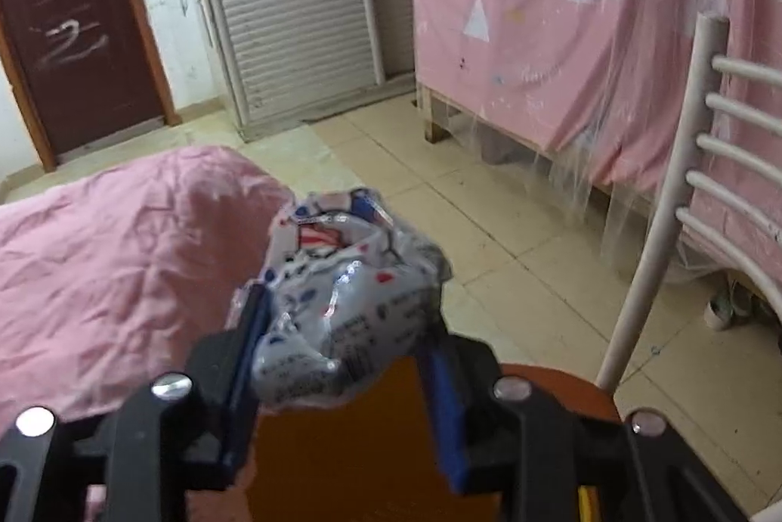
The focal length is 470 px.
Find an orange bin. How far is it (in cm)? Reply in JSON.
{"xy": [379, 510], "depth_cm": 37.8}
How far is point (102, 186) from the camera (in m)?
0.35
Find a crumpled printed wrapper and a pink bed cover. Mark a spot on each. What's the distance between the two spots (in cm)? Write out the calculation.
Crumpled printed wrapper: pixel (349, 302), depth: about 9.3 cm
Pink bed cover: pixel (47, 290), depth: about 25.6 cm
Difference across the image: about 19.9 cm
Depth difference = 25.6 - 9.3 = 16.3 cm
Distance = sqrt(difference across the image^2 + depth difference^2) = sqrt(19.9^2 + 16.3^2) = 25.7 cm
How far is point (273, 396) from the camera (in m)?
0.08
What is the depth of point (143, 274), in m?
0.25
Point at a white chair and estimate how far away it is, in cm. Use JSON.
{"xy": [684, 200], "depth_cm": 33.7}
